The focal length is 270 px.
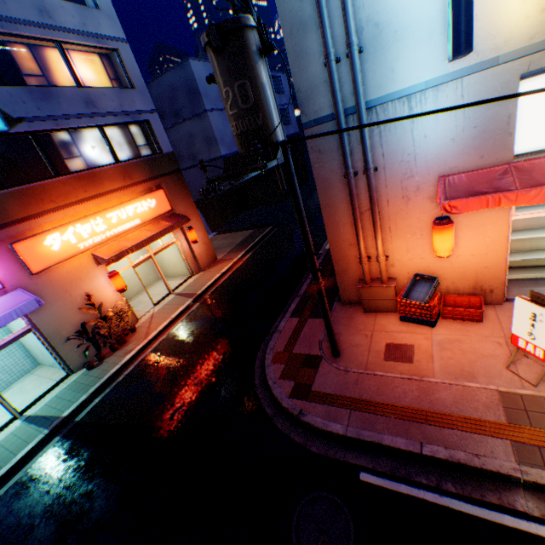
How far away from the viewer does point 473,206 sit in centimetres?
574

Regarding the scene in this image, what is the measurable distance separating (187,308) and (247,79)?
10960mm

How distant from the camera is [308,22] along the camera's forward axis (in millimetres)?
6094

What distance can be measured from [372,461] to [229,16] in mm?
83184

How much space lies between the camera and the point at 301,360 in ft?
25.5

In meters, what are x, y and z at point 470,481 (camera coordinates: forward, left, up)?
(4.53, -3.29, -3.47)

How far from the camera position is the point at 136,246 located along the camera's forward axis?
12203 mm

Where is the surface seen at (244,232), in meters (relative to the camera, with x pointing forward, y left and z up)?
(21.98, 2.23, 3.26)

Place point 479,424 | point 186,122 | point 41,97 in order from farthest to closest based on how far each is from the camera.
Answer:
point 186,122 → point 41,97 → point 479,424

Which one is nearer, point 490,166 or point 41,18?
point 490,166

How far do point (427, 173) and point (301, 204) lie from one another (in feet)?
11.2

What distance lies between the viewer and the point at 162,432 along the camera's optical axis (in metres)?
7.25

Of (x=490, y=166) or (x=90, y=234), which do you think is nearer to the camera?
(x=490, y=166)

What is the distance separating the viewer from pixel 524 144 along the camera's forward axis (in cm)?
583

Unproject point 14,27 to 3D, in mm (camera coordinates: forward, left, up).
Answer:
(9312, 8832, 8367)

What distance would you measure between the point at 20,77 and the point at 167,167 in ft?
19.9

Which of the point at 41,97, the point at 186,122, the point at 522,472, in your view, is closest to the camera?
the point at 522,472

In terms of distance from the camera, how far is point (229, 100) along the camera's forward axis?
407 centimetres

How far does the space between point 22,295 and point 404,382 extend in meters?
11.8

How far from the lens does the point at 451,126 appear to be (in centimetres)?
599

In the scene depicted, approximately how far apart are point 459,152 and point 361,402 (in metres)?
6.06

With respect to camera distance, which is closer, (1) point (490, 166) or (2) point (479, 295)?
(1) point (490, 166)

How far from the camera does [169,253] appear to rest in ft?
54.1
